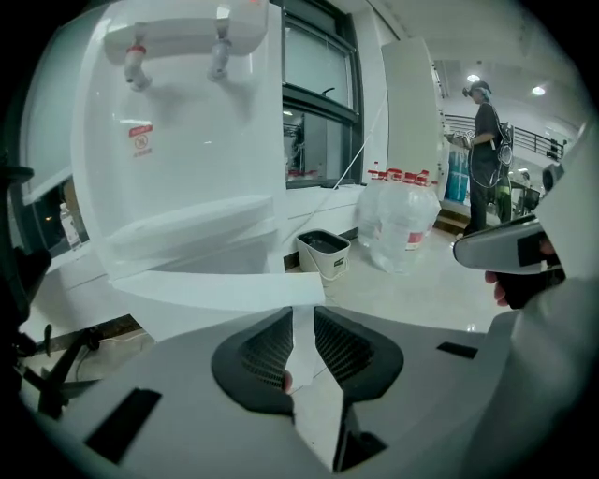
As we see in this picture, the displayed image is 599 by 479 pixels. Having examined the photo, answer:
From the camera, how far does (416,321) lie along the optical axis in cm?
41.4

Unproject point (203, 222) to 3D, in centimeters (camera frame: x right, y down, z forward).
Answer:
(-11.4, -1.9, 14.5)

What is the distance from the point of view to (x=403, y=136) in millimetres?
828

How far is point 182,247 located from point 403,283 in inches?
32.65

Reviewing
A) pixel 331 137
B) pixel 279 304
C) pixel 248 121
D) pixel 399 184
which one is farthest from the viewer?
pixel 331 137

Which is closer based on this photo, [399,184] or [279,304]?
[279,304]

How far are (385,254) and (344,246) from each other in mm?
258

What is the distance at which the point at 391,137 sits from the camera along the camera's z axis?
0.912 m

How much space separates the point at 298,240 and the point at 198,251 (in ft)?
1.632

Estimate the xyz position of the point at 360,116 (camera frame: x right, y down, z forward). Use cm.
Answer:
(55.7, -114.3, 101.0)

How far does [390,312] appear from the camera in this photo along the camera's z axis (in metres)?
0.471

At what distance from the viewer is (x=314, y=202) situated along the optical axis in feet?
2.319

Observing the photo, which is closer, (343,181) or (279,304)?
(279,304)

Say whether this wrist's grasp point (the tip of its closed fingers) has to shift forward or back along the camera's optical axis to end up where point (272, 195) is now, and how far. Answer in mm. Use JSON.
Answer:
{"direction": "forward", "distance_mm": 98}

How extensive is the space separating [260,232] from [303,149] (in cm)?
113.4

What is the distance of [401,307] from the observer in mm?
482

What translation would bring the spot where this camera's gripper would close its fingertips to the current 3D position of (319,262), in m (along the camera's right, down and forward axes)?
(0.068, 0.043, 0.455)

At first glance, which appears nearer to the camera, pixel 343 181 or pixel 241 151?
pixel 241 151

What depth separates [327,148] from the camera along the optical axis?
1.196 metres

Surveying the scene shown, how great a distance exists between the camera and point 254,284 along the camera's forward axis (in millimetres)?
124

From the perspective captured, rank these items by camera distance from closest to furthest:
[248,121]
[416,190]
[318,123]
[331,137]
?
[248,121] → [416,190] → [318,123] → [331,137]

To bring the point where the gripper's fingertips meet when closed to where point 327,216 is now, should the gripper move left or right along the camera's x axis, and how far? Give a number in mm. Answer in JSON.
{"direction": "right", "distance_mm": 141}

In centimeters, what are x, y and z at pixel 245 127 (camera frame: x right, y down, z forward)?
(-8.0, -16.0, 16.4)

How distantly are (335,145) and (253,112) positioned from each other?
4.513 ft

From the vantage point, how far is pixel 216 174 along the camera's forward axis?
169mm

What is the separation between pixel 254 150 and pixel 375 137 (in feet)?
4.366

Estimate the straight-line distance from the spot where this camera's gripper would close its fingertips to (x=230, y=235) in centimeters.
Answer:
14.1
